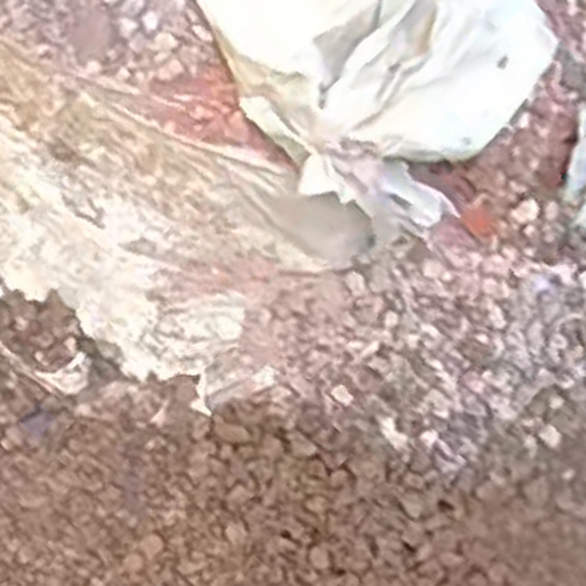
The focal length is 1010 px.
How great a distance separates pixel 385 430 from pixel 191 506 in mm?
300

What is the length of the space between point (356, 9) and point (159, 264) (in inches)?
16.88

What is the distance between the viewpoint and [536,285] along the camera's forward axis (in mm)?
1411

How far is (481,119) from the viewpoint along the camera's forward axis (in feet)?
4.44

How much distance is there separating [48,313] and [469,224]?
0.61 metres

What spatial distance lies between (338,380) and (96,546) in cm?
41.5

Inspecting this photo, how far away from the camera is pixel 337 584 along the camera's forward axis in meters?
1.26

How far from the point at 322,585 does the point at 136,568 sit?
275mm

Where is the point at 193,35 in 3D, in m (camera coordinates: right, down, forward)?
(-0.126, -0.324, 1.301)

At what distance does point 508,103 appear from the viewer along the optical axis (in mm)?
1382

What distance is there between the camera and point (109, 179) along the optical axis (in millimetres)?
1399

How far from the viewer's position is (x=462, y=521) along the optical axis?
54.06 inches

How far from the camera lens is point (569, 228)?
1.42 m

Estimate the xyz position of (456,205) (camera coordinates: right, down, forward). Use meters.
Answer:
(0.229, -0.121, 1.443)

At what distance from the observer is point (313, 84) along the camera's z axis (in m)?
1.25

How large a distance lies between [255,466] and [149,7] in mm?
622

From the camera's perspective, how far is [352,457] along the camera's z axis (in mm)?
1386

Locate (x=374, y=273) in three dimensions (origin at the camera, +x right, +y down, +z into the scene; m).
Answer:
(0.115, -0.026, 1.434)
